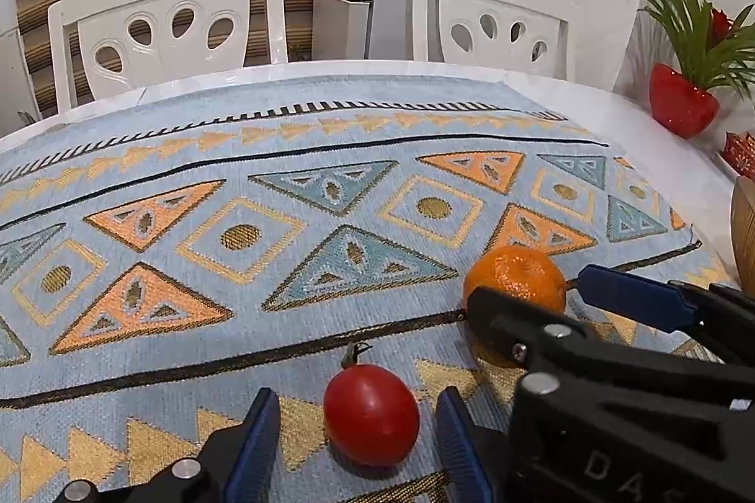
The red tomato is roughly 3.2 centimetres across.
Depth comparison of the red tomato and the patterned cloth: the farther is the patterned cloth.
